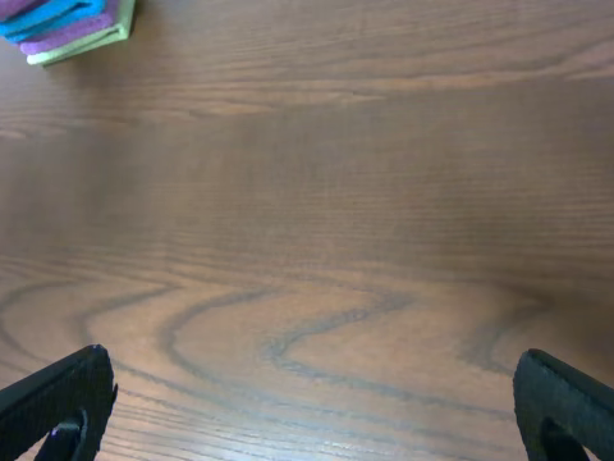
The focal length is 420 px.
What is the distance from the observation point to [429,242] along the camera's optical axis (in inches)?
11.81

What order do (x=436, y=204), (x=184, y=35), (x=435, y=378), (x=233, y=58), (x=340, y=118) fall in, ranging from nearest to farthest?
(x=435, y=378), (x=436, y=204), (x=340, y=118), (x=233, y=58), (x=184, y=35)

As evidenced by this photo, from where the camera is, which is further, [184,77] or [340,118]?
[184,77]

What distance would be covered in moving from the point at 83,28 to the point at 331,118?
37.2 cm

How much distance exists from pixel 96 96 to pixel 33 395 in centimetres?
51.4

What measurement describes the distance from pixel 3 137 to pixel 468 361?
1.948 feet

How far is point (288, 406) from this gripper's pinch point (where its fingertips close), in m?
0.21

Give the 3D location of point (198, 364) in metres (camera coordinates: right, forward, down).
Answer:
(-0.082, 0.317, 0.102)

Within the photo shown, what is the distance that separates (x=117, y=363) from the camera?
340 millimetres

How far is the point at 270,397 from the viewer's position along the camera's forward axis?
291mm

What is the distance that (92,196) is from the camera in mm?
430

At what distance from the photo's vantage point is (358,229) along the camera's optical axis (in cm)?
32.2

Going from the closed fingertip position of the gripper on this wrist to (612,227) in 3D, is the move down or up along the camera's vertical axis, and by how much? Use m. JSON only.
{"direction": "up", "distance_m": 0.036}

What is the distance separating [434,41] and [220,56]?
0.748 feet

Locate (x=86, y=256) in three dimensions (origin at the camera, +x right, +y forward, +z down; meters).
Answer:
(-0.212, 0.398, 0.025)

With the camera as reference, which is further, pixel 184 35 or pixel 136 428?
pixel 184 35

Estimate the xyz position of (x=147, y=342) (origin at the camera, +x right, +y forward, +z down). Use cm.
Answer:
(-13.0, 33.9, 9.2)

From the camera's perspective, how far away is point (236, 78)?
435 mm

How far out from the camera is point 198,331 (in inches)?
12.95

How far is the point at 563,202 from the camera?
0.28 metres

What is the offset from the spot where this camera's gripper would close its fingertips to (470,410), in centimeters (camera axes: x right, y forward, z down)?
(9.9, 15.5, 7.4)

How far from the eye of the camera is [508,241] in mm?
283

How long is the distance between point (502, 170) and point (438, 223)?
62 mm

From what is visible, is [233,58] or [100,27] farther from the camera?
[100,27]

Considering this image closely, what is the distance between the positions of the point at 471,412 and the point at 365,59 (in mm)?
309

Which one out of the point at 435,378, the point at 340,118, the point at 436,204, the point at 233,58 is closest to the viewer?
the point at 435,378

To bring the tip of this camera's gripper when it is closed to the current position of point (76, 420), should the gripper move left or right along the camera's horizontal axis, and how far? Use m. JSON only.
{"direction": "left", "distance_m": 0.047}
